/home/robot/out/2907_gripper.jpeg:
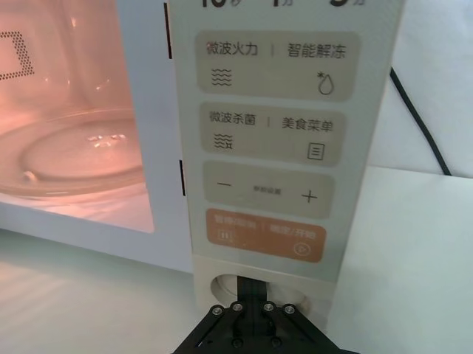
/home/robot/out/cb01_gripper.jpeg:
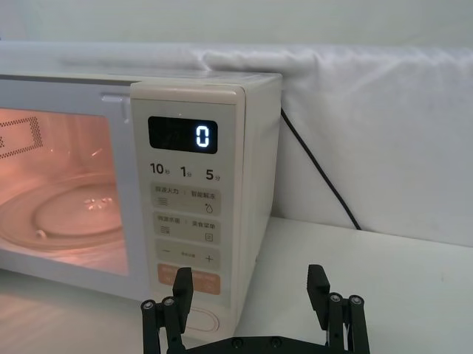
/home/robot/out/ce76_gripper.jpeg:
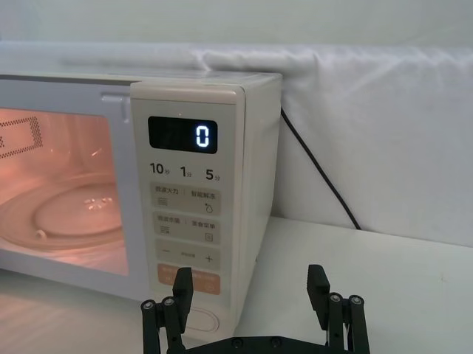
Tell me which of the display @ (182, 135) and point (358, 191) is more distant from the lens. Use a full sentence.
When the display @ (182, 135) and point (358, 191) are compared by camera distance, the farther is point (358, 191).
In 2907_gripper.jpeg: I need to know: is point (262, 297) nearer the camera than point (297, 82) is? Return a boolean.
false
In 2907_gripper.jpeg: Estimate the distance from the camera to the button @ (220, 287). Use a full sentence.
The camera is separated from the button @ (220, 287) by 180 mm.
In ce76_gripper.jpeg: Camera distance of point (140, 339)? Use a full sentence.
The camera is separated from point (140, 339) by 301 mm.
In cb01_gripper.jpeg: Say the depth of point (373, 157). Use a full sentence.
The camera sees point (373, 157) at a depth of 459 mm.
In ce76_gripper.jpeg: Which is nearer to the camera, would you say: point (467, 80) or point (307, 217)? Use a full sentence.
Weighing point (467, 80) against point (307, 217) for camera distance, the nearer is point (467, 80).
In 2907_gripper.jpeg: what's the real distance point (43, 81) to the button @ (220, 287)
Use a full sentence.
The distance of point (43, 81) from the button @ (220, 287) is about 419 mm.
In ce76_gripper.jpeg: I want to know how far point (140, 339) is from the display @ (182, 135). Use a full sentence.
The distance of point (140, 339) from the display @ (182, 135) is about 228 mm.
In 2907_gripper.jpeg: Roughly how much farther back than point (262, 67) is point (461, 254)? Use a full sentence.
Depth-wise, point (461, 254) exceeds point (262, 67) by 155 mm.
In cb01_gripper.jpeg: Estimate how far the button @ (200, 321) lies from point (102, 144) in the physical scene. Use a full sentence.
As the crow flies, point (102, 144) to the button @ (200, 321) is 438 mm.
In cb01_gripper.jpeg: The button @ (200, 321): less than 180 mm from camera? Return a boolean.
false
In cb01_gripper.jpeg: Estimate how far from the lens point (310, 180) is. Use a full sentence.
The distance between the lens and point (310, 180) is 507 mm.
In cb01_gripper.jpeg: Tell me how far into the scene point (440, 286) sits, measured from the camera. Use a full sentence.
Point (440, 286) appears at a camera distance of 390 mm.
